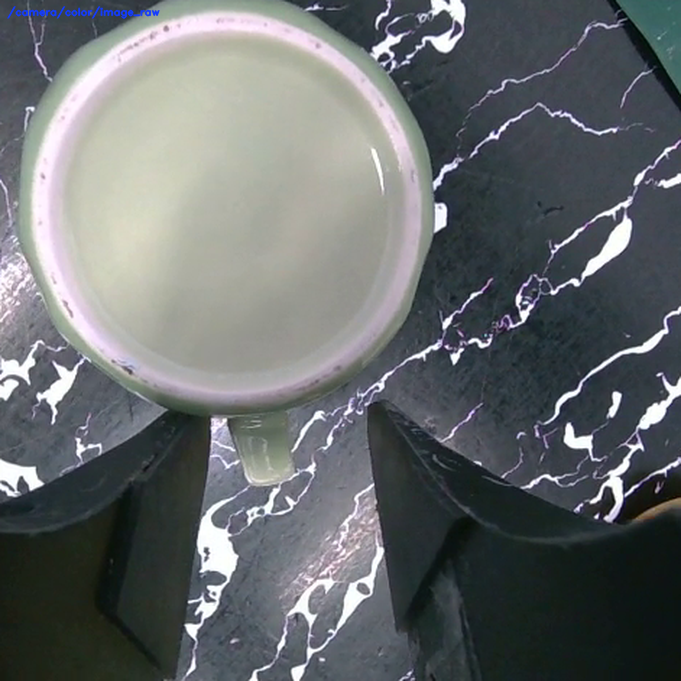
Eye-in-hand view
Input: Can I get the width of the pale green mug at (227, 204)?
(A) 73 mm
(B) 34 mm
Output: A
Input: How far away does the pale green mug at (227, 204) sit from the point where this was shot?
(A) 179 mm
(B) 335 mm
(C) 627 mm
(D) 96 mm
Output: D
